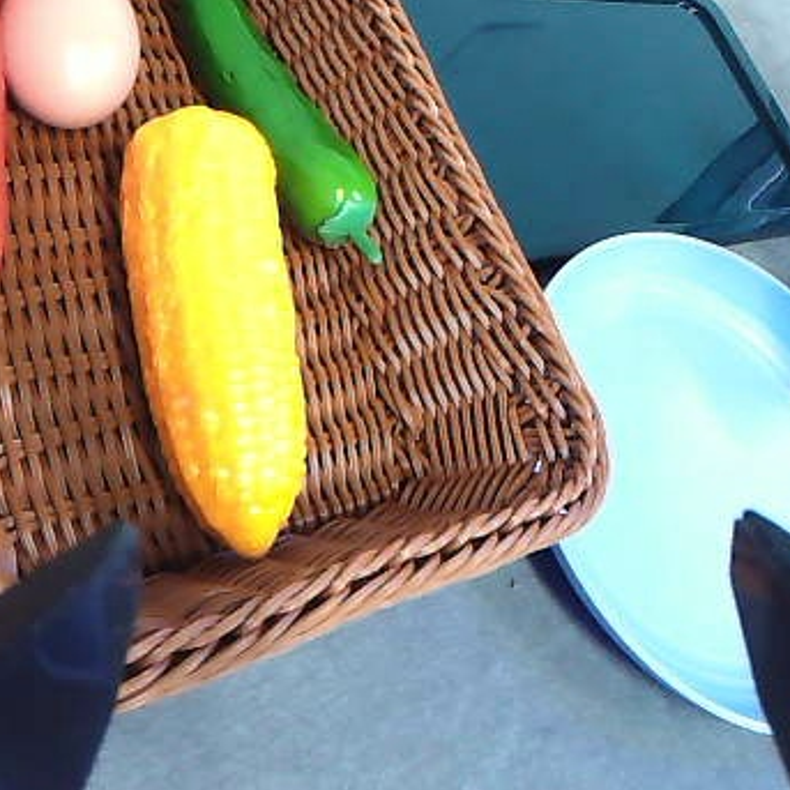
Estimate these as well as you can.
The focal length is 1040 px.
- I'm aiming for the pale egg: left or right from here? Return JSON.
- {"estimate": "left"}
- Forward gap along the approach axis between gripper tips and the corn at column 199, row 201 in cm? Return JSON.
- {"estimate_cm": 19.0}
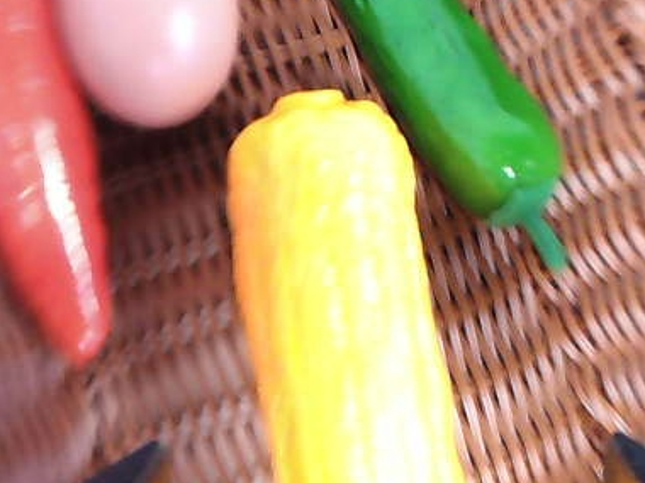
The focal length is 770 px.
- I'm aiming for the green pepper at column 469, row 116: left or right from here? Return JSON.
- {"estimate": "right"}
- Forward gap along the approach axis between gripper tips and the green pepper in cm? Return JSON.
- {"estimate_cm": 8.7}
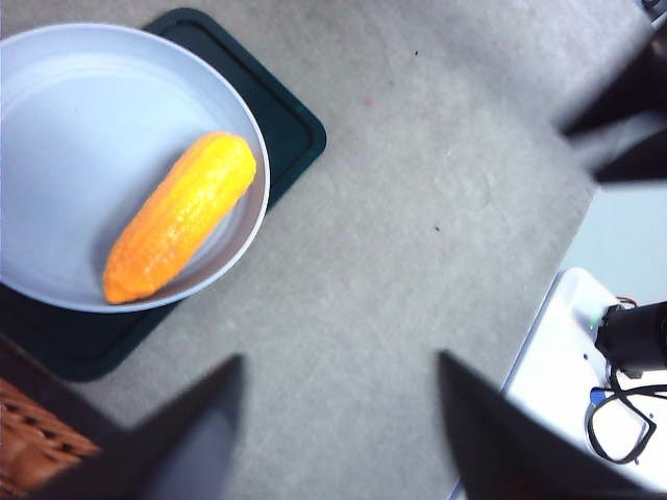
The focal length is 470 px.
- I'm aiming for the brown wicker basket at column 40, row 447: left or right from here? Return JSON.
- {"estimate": "left"}
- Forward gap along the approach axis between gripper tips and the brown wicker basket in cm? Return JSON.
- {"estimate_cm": 7.8}
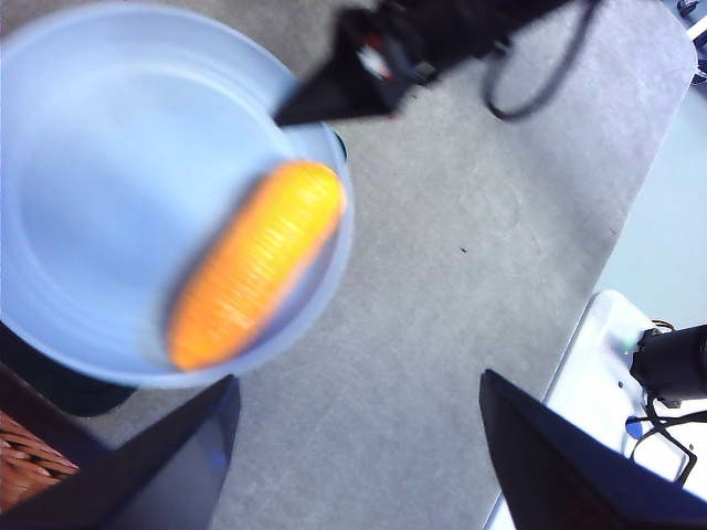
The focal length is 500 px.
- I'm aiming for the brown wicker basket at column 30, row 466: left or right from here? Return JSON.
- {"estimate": "left"}
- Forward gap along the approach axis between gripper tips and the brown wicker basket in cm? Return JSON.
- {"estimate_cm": 8.0}
